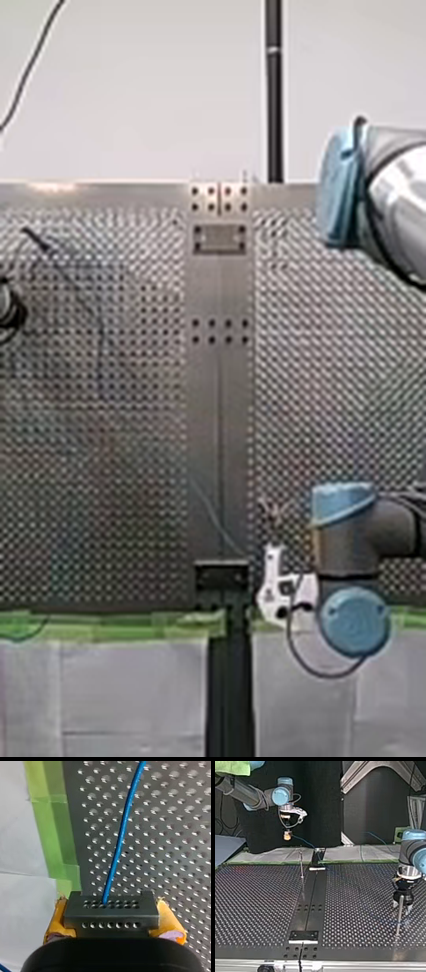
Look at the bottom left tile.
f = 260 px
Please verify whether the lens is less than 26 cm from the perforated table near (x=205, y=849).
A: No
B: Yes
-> A: No
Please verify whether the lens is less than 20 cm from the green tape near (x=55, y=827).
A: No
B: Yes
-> A: No
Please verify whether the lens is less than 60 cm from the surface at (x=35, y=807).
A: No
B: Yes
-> B: Yes
